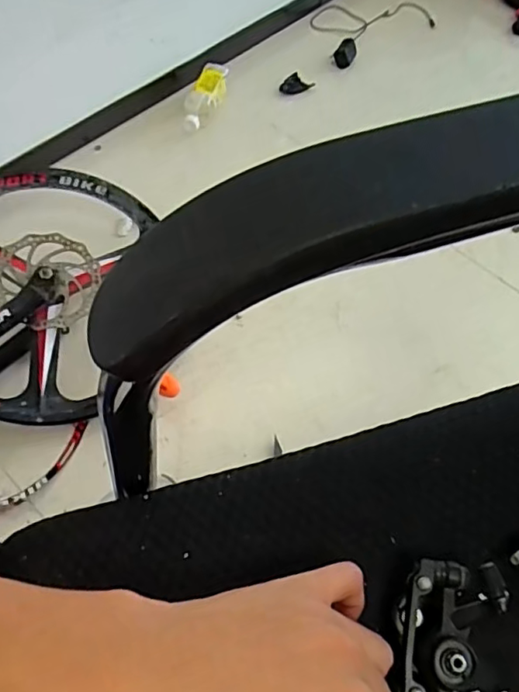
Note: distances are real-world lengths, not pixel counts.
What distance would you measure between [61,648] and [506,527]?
252mm

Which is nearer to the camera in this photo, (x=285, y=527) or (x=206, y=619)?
(x=206, y=619)

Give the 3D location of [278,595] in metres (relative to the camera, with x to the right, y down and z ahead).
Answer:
(0.008, 0.113, 0.257)

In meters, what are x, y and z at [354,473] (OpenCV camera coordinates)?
(0.058, 0.079, 0.350)

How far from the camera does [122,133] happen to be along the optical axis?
1.201 meters

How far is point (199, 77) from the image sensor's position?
1250 millimetres

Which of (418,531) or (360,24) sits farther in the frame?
(360,24)

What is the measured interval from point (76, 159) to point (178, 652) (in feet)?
3.778

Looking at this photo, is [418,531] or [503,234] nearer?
[418,531]

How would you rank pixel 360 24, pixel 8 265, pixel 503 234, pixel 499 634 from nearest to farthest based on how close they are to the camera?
pixel 499 634 < pixel 8 265 < pixel 503 234 < pixel 360 24

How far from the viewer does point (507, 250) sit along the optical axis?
42.26 inches

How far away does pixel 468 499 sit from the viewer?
34.1cm

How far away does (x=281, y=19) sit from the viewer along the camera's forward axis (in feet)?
4.463

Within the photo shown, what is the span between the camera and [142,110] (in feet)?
4.131

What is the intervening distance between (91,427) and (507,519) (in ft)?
2.164

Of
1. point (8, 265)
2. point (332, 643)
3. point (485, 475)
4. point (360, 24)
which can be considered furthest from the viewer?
point (360, 24)

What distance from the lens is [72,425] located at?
2.957 feet

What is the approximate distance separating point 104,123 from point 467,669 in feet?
3.968

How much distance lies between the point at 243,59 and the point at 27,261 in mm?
782

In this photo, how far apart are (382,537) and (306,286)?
681 mm

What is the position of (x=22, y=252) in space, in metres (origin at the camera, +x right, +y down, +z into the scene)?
(-0.356, -0.140, 0.880)

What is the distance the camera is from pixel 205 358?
0.925 metres

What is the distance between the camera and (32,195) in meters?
1.061
